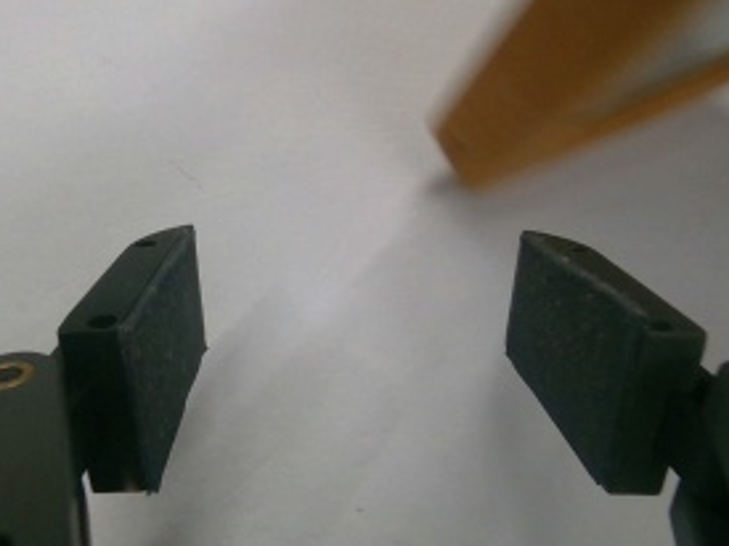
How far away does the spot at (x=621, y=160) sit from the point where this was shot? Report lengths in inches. 7 inches
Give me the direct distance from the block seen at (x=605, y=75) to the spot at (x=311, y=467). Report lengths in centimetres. 9 centimetres
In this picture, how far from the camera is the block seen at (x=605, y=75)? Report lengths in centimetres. 11 centimetres
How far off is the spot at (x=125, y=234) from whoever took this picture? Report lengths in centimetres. 13 centimetres
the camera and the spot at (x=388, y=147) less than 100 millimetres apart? No
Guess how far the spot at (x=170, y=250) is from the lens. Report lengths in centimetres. 9 centimetres
